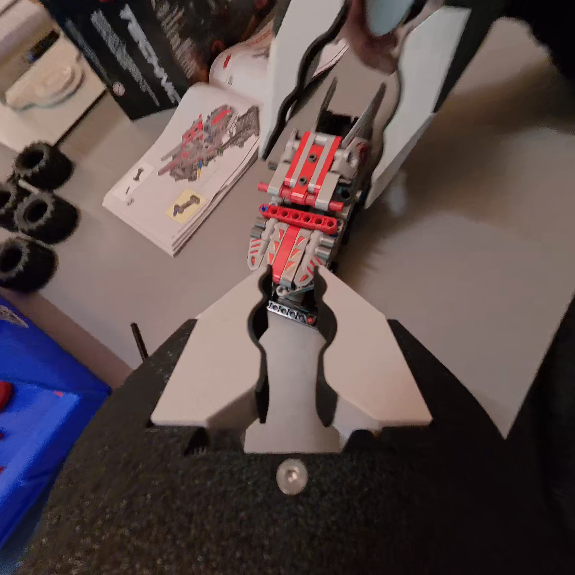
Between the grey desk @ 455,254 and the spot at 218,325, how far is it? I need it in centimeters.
21.3 centimeters
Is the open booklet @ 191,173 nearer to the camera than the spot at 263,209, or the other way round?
The spot at 263,209
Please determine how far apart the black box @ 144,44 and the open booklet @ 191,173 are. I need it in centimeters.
12.9 centimeters
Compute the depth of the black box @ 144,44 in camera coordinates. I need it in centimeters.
28.3 centimeters
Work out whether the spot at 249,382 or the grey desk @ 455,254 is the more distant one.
The grey desk @ 455,254
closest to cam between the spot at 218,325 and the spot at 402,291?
The spot at 218,325
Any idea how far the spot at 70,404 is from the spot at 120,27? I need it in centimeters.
34.4 centimeters
